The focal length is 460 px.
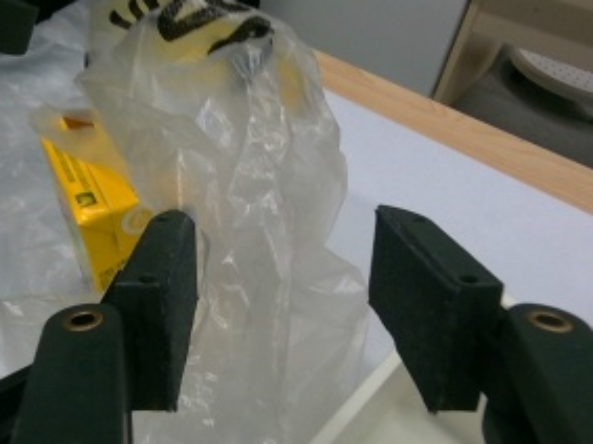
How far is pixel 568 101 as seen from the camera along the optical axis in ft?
5.72

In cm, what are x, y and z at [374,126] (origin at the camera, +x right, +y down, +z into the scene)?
(6.6, -8.3, 40.2)

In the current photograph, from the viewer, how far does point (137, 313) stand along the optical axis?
72 millimetres

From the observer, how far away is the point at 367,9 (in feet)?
4.49

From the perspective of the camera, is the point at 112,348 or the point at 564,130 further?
the point at 564,130

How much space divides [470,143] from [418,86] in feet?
3.66

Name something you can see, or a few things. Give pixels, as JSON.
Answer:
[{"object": "bag", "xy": [223, 151]}]

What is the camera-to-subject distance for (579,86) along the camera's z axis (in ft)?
5.33

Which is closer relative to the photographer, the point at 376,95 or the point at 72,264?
the point at 72,264

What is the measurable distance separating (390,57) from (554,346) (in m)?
1.50

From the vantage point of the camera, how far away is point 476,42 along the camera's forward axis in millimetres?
1454

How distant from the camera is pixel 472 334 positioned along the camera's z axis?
0.08 meters

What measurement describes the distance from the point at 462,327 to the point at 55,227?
262 mm

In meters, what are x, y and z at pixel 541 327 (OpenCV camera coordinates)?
(0.035, 0.015, 0.070)

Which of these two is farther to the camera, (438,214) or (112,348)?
(438,214)

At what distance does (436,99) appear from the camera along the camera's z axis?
1471mm

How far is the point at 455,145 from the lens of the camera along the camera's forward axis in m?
0.43

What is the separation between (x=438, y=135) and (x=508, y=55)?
5.350ft
